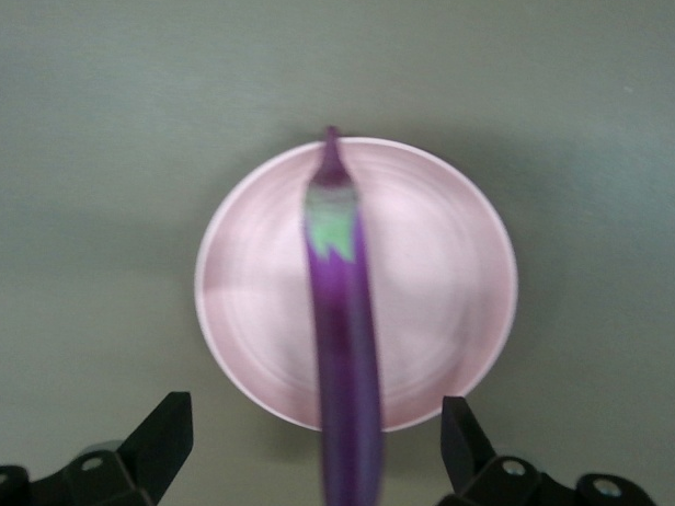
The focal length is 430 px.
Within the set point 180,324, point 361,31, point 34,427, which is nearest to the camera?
point 361,31

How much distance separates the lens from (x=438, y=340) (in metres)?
0.288

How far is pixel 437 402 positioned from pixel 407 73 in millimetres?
213

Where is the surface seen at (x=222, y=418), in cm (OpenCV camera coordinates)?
(-8.7, 12.6, 32.1)

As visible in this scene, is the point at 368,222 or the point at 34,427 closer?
the point at 368,222

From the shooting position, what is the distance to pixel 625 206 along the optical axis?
27.1cm

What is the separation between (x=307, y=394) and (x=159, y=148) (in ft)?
0.629

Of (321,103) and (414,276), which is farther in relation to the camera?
(414,276)

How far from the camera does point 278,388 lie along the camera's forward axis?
295 millimetres

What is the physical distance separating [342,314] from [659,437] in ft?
0.904

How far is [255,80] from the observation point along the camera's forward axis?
25.8 cm

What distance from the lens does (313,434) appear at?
32.3 cm

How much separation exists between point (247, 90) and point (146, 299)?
15.8 cm

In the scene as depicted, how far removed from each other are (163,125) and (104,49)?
0.053m

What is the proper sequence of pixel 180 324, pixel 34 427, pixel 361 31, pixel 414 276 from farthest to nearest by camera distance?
pixel 34 427, pixel 180 324, pixel 414 276, pixel 361 31

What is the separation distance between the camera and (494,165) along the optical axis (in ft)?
0.875

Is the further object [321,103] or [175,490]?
[175,490]

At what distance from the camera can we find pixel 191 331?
303 millimetres

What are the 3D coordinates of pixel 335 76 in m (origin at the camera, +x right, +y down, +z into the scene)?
(-0.001, -0.106, 0.256)

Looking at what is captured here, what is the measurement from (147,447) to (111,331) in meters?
0.217

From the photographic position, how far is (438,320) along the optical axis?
0.286m

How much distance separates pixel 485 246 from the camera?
0.260 metres

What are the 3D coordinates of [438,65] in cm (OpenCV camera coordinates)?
(6.0, -11.2, 25.3)
